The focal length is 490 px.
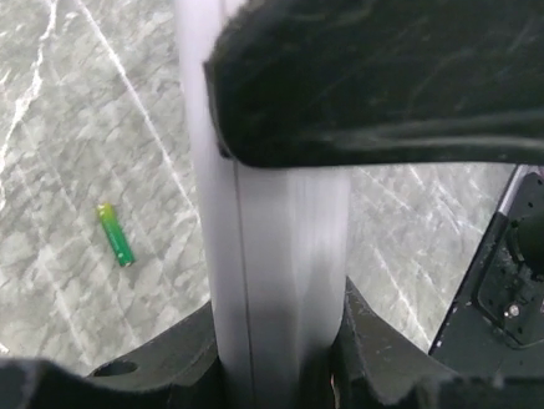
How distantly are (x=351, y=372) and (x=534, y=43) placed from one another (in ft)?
0.174

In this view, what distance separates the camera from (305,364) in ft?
0.269

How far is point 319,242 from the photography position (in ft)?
0.242

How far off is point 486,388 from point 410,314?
0.387m

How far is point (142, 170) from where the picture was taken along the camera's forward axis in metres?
0.360

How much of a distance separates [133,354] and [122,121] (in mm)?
308

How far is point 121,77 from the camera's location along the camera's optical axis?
0.384 metres

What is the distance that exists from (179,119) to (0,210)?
0.458 feet

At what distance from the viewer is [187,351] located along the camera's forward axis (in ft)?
0.281

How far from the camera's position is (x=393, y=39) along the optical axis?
4.8cm

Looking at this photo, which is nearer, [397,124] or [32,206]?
[397,124]

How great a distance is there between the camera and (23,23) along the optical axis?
37.2cm

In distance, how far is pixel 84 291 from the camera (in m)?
0.312

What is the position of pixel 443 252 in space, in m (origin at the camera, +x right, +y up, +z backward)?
(0.159, -0.044, -0.438)

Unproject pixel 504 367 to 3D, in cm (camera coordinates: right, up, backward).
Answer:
(20.5, -14.3, -40.6)

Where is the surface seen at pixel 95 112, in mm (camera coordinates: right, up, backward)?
(-126, 65, -364)

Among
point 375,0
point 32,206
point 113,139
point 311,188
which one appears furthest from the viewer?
point 113,139

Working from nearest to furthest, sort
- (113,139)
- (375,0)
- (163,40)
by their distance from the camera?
(375,0) < (113,139) < (163,40)

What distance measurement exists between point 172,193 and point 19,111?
113 mm

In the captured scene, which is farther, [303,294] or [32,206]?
[32,206]

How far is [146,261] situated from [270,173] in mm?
287

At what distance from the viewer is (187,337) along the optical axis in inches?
3.66

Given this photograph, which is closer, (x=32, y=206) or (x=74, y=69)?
(x=32, y=206)
